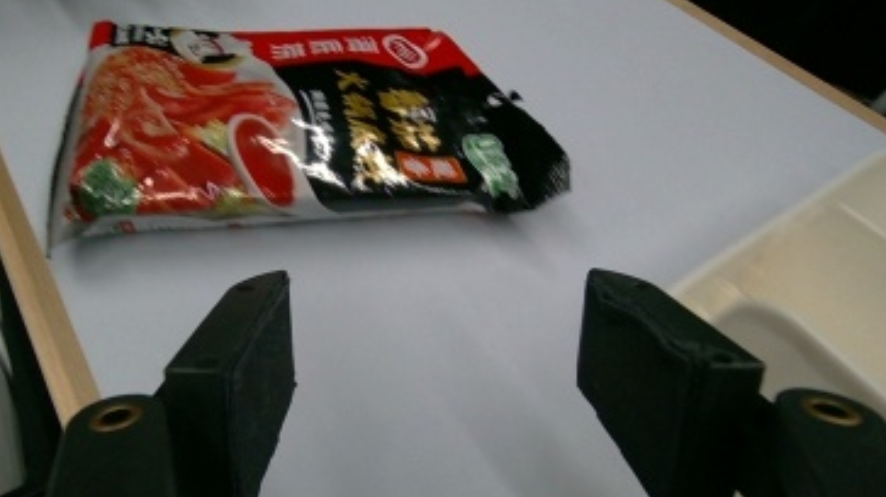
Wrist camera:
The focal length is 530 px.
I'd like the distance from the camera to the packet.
It's about 236mm away.
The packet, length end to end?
Around 216mm, longest side.
